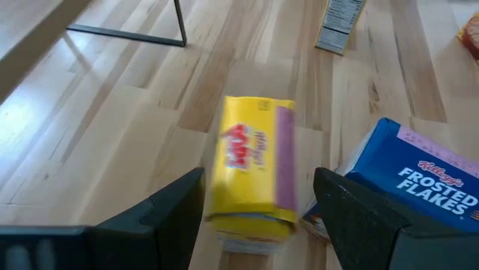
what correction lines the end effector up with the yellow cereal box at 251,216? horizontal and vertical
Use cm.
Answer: left 0.6, then down 1.2
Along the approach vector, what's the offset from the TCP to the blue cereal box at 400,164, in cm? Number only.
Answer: 0.8
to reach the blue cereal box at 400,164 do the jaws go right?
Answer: Yes.
